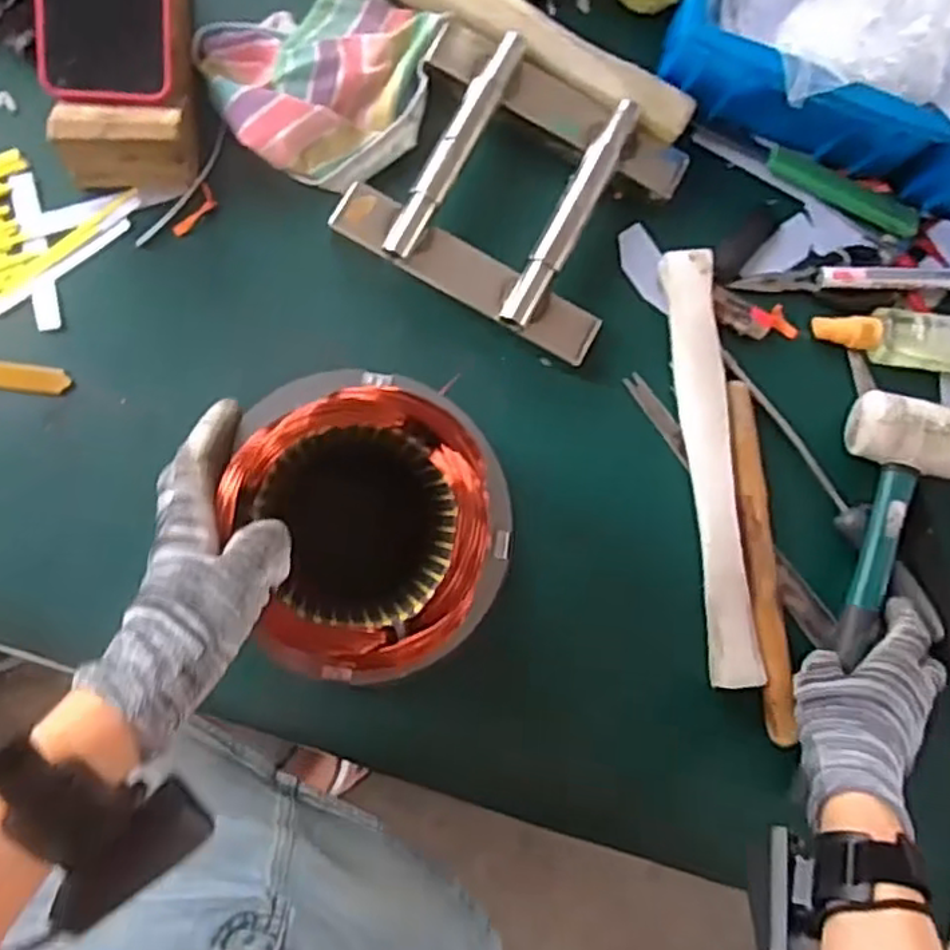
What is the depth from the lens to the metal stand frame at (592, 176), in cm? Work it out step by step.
Edges: (343, 194), (595, 340)
True size parallel to the image plane ≈ 20.3 cm
Size in pixels = √((595 - 343)² + (340 - 194)²) = 291 px
Focal length ≈ 800 px
Depth = focal length · true size / size in pixels = 800 · 20.3 / 291 = 55.8 cm
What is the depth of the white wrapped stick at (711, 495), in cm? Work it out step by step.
Edges: (680, 249), (739, 690)
True size parallel to the image plane ≈ 31.0 cm
Size in pixels = √((739 - 680)² + (690 - 249)²) = 445 px
Depth = focal length · true size / size in pixels = 800 · 31.0 / 445 = 55.7 cm
